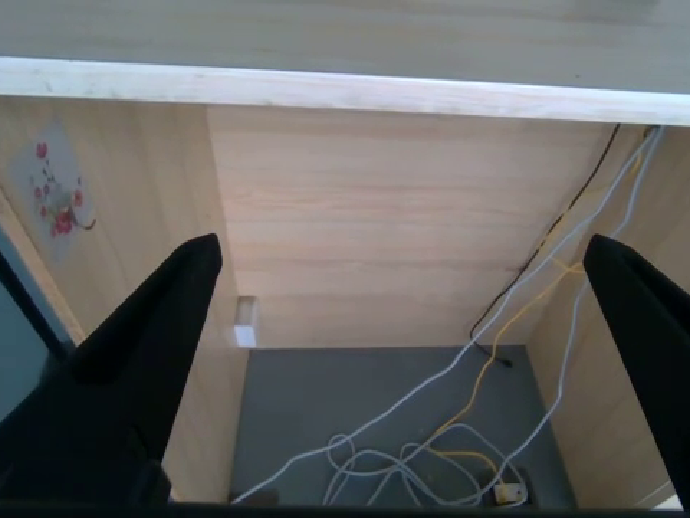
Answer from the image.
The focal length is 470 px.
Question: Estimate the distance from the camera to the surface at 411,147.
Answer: 83.2 cm

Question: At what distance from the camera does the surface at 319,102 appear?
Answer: 23.5 cm

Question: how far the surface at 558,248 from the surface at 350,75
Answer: 91.2 cm

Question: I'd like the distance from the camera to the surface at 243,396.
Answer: 116.0 cm

